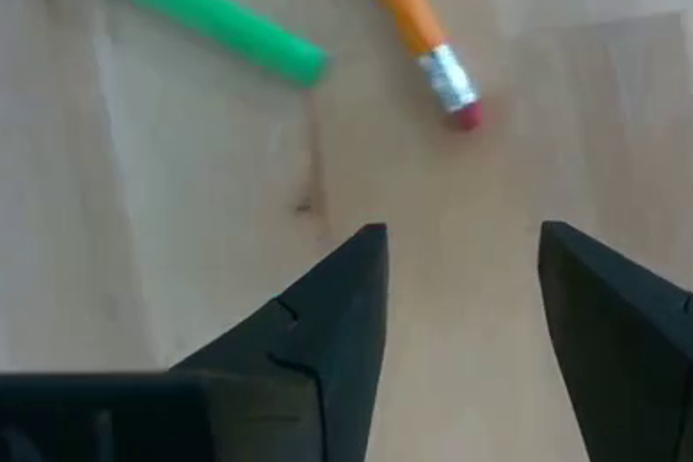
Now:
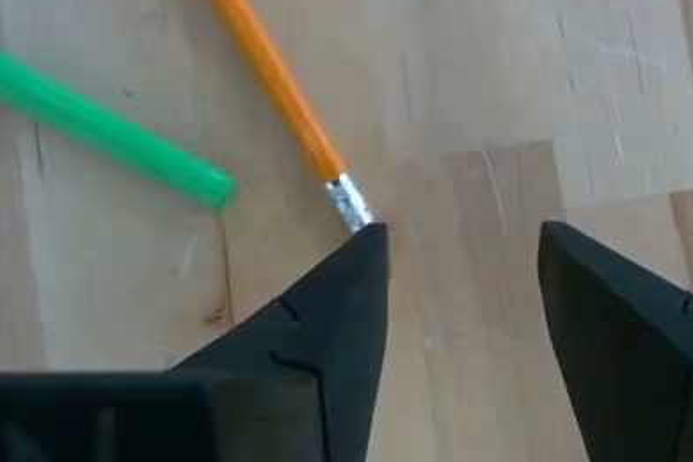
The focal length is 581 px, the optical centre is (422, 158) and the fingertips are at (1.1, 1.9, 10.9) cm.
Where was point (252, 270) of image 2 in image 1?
[342, 155]
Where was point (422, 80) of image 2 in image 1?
out of view
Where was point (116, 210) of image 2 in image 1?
[199, 89]
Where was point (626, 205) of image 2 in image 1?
out of view
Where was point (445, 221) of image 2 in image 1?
[558, 103]
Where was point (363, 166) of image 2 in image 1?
[467, 39]
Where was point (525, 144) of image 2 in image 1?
[652, 17]
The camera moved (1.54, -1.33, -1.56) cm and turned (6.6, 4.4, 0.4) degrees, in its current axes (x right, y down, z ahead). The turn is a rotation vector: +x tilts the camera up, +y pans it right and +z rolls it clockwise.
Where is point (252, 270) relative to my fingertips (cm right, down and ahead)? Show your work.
In image 1: (342, 155)
Lens distortion: small
With the camera's turn undone = (342, 155) rotated by (-6.6, -4.4, -0.4) degrees = (295, 223)
Shift in y = 223 − 270 = -47 px
Pixels from centre = 223 − 158 = 65 px
Depth = (focal length × move down − pixels from centre × move ahead) / shift = (581 × (-1.33) − 65 × (-1.56)) / (-47) = (-772.73 − (-101.4)) / (-47) = -671.33 / (-47) = 14.3 cm
Right of the camera = (x − centre x) × depth / focal length = (252 − 422) × 14.3 / 581 = -4.2 cm
Down from the camera = (y − centre y) × depth / focal length = (270 − 158) × 14.3 / 581 = 2.8 cm
From the fingertips = (right, down, depth) − fingertips = (-4.2, 2.8, 14.3) − (1.1, 1.9, 10.9) = (-5.3, 0.9, 3.4) cm
Is that point where the fingertips would close? no
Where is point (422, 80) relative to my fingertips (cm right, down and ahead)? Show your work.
In image 1: out of view, so can't triangulate
Estimated depth ≈ 15.3 cm
Right of the camera = (x − centre x) × depth / focal length = (422 − 422) × 15.3 / 581 = 0.0 cm
Down from the camera = (y − centre y) × depth / focal length = (80 − 158) × 15.3 / 581 = -2.1 cm
From the fingertips = (right, down, depth) − fingertips = (0.0, -2.1, 15.3) − (1.1, 1.9, 10.9) = (-1.1, -4.0, 4.4) cm
Is that point where the fingertips would close? no
